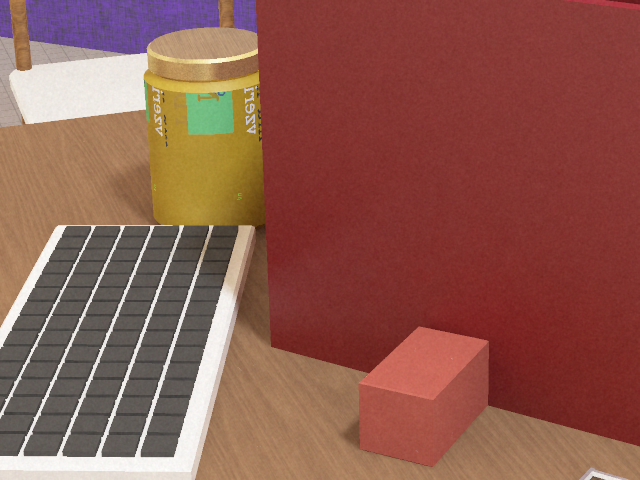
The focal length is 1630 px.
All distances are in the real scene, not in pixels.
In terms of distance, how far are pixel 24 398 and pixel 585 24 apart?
33.8cm

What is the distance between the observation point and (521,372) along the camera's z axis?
831 millimetres

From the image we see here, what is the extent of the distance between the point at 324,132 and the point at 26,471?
22.9cm

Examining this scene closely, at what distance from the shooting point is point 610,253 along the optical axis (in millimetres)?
779

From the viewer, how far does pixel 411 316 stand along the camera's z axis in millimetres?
857

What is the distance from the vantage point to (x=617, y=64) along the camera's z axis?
74.3 cm

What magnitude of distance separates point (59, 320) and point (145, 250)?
0.104m

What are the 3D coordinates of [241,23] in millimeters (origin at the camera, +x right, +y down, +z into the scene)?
(-213, -586, 4424)

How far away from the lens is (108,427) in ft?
2.663

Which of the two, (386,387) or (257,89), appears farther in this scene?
(257,89)

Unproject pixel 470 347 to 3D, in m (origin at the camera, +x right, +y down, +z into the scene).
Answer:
(0.076, 0.054, 0.827)

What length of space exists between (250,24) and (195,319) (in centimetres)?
355.4

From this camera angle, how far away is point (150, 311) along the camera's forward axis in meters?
0.934

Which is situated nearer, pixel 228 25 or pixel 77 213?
pixel 77 213

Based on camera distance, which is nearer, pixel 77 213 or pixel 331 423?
pixel 331 423

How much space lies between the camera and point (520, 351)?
827 millimetres

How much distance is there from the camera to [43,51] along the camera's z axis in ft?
15.407
